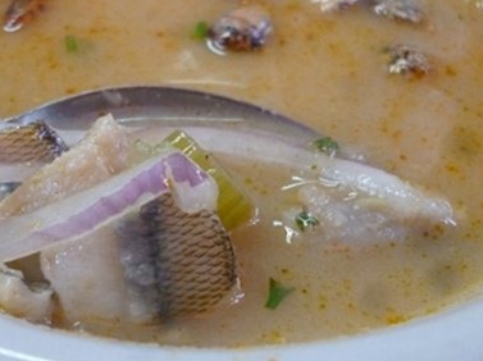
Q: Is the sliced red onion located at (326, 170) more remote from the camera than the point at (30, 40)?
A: No.
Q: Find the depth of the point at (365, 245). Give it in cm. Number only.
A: 25.7
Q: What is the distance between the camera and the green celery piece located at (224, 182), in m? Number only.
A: 0.256
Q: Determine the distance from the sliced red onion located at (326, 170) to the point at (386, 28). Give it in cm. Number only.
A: 6.1
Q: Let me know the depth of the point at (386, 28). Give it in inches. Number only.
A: 12.6
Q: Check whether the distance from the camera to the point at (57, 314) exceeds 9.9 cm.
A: Yes.
